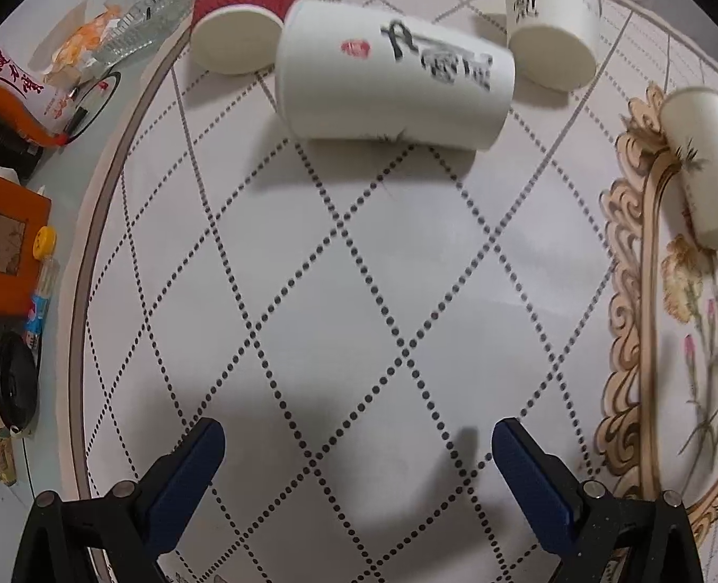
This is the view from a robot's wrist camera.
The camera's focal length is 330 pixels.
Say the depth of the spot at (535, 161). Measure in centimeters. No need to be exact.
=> 14 centimeters.
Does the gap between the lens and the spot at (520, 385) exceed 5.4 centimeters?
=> Yes.
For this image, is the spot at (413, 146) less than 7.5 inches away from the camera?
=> Yes.
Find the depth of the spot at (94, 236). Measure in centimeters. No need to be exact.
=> 17 centimeters.
